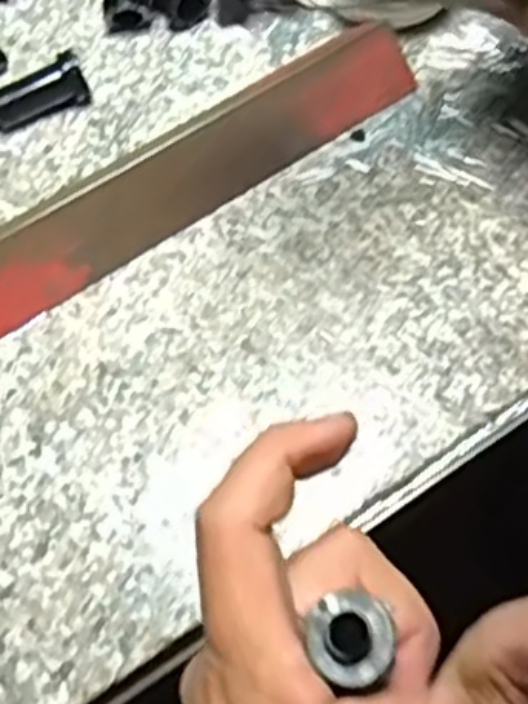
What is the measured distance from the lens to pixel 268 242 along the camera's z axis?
40.0 cm

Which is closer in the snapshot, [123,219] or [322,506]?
[322,506]

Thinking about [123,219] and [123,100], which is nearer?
[123,219]

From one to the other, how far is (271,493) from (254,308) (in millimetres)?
175

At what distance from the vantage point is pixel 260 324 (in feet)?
1.255

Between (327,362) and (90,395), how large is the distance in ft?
0.304

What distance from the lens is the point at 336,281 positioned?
39.0cm

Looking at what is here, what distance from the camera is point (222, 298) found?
38.9cm

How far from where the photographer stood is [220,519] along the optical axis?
0.714ft

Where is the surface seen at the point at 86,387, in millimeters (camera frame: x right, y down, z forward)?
(-69, 13, 375)

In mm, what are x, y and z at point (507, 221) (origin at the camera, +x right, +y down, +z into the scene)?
(103, -56, 398)

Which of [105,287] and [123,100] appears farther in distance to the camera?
[123,100]

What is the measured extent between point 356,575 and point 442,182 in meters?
0.222

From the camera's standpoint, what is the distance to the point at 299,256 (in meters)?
0.397

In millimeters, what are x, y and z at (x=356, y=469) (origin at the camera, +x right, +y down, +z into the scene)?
(33, 41, 353)

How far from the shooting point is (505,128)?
42.0 centimetres

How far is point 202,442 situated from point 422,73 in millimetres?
208

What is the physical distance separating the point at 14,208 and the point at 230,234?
9.8cm

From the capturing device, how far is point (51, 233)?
385 mm

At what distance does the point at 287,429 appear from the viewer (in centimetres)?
22.9

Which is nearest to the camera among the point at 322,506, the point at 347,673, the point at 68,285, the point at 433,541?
the point at 347,673

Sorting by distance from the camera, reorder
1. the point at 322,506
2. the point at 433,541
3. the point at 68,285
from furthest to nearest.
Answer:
the point at 433,541 → the point at 68,285 → the point at 322,506

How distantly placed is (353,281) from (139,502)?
0.397 feet
